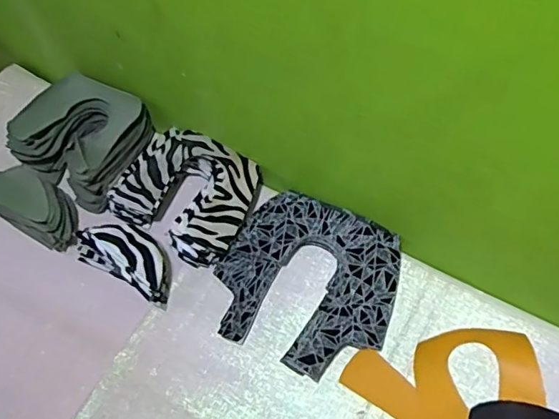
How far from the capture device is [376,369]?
59.0 cm

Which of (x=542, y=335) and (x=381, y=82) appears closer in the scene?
(x=381, y=82)

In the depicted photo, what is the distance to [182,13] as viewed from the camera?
524mm

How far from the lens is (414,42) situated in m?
0.412

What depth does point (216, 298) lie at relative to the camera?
0.639 meters

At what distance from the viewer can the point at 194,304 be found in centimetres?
64.2

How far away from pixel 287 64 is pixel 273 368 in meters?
0.316

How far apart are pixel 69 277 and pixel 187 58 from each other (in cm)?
29.8

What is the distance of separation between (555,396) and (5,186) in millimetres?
667

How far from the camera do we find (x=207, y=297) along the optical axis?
2.112ft

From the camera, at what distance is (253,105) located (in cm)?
60.3

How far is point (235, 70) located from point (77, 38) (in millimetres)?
262

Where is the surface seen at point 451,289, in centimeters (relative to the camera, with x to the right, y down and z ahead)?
(19.5, 9.0, 63.3)

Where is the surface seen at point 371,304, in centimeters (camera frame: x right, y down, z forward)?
(9.8, 10.2, 60.1)

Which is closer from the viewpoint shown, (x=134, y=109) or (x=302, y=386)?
(x=302, y=386)

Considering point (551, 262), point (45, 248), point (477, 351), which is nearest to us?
point (551, 262)

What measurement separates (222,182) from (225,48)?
0.182 m

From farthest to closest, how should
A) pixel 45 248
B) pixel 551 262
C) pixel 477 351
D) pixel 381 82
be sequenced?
pixel 45 248, pixel 477 351, pixel 551 262, pixel 381 82

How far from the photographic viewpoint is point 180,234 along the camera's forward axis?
64.6cm

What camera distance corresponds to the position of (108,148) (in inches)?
27.16

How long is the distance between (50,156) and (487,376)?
58.7 cm

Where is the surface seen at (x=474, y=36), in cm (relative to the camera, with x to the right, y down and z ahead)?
(13.1, -11.6, 37.6)

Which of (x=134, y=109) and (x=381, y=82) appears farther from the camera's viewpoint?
(x=134, y=109)
